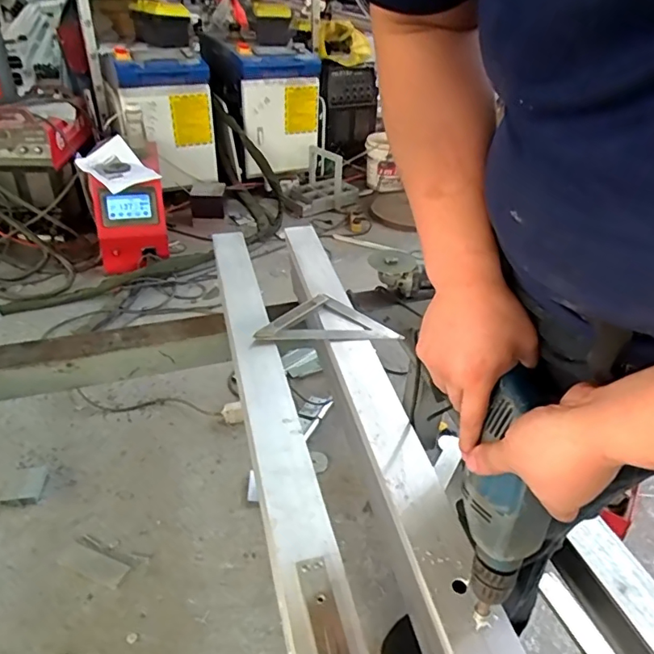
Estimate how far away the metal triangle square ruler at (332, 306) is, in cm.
93.9
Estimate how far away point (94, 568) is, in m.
1.117
